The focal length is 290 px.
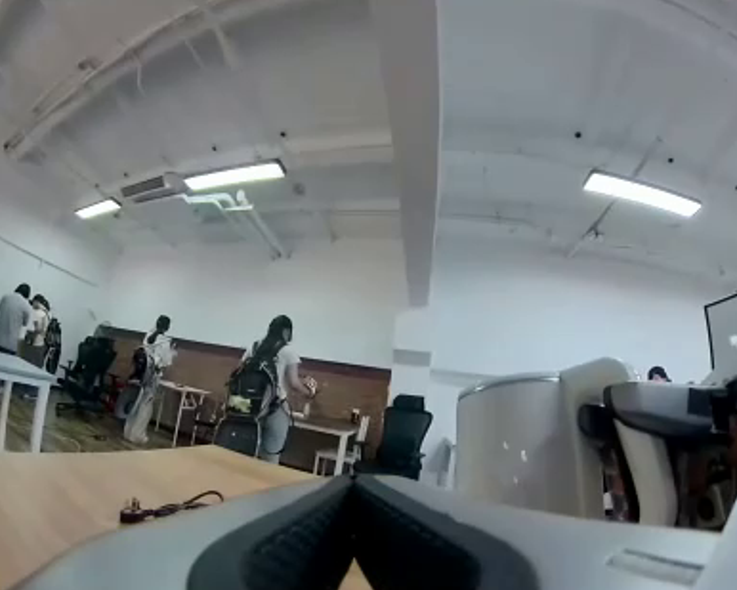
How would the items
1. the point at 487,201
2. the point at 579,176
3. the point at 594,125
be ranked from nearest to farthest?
the point at 594,125, the point at 579,176, the point at 487,201

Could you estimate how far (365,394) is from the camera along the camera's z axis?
11.110ft

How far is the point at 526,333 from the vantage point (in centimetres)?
332.7

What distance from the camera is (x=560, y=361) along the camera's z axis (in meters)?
3.153

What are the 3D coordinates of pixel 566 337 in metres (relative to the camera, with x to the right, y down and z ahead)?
(2.505, 0.467, 3.237)

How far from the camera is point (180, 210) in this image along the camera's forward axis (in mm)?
3467

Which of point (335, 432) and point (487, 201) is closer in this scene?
point (335, 432)

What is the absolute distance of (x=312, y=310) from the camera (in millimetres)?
3842

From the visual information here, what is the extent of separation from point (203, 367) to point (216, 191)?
2.458 m

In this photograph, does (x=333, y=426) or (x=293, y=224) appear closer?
(x=333, y=426)

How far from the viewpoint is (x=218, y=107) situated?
257.3 centimetres

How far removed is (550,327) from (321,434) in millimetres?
3133

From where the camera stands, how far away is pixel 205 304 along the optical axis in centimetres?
411.1

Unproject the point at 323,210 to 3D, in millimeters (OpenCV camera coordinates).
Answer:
(-577, -1107, 3732)

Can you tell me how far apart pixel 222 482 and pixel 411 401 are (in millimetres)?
2628

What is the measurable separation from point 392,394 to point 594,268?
10.745 ft

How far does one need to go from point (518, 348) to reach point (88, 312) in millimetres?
7211

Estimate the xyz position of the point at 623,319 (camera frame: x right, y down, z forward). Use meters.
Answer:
(3.439, 0.223, 3.187)

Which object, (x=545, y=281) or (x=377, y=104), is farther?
(x=545, y=281)

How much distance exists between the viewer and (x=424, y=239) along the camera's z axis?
207.3cm

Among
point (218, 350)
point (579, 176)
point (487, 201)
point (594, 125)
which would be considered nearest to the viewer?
point (594, 125)

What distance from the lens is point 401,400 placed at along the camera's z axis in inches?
120.09

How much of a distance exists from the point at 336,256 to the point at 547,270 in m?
2.872
